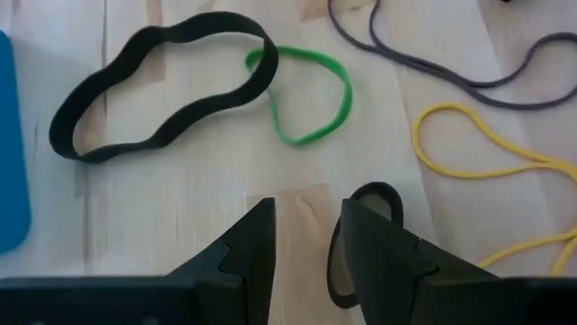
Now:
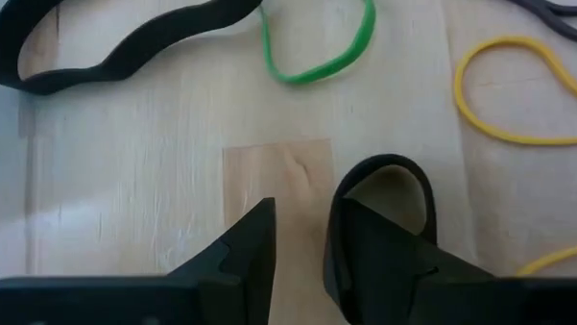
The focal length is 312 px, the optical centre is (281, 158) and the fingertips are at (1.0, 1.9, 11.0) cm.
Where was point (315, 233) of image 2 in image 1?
[321, 256]
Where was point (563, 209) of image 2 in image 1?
[496, 222]
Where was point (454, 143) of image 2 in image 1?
[417, 181]
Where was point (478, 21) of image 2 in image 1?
[424, 93]
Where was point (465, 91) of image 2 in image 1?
[420, 143]
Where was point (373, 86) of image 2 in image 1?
[356, 143]
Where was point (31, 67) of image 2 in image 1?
[84, 141]
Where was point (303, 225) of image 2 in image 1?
[311, 249]
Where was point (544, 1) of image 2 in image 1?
[464, 79]
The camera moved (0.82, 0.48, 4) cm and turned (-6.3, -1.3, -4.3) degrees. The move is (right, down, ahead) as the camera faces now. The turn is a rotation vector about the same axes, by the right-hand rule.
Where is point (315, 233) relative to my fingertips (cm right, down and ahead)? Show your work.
Same point in image 1: (321, 256)
Lens distortion: small
With the camera's turn undone = (321, 256) rotated by (6.3, 1.3, 4.3) degrees = (321, 223)
Parallax in y = 223 - 233 = -10 px
Pixels from centre = 223 - 158 = 65 px
Depth = (focal length × move down - pixels from centre × move ahead) / parallax = (312 × 0.48 - 65 × 4) / (-10) = (149.76 - 260) / (-10) = -110.24 / (-10) = 11.0 cm
Right of the camera = (x - centre x) × depth / focal length = (315 - 281) × 11.0 / 312 = 1.2 cm
Down from the camera = (y - centre y) × depth / focal length = (233 - 158) × 11.0 / 312 = 2.6 cm
From the fingertips = (right, down, depth) - fingertips = (1.2, 2.6, 11.0) - (1.0, 1.9, 11.0) = (0.2, 0.7, 0.0) cm
Between the fingers? yes
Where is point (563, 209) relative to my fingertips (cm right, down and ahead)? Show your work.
Same point in image 1: (496, 222)
Lens distortion: small
With the camera's turn undone = (496, 222) rotated by (6.3, 1.3, 4.3) degrees = (498, 204)
Parallax in x = 498 - 563 = -65 px
Pixels from centre = 498 - 281 = 217 px
Depth = (focal length × move right - pixels from centre × move ahead) / parallax = (312 × 0.82 - 217 × 4) / (-65) = (255.84 - 868) / (-65) = -612.16 / (-65) = 9.4 cm
Right of the camera = (x - centre x) × depth / focal length = (563 - 281) × 9.4 / 312 = 8.5 cm
Down from the camera = (y - centre y) × depth / focal length = (209 - 158) × 9.4 / 312 = 1.5 cm
From the fingertips = (right, down, depth) - fingertips = (8.5, 1.5, 9.4) - (1.0, 1.9, 11.0) = (7.5, -0.4, -1.6) cm
Between the fingers? no
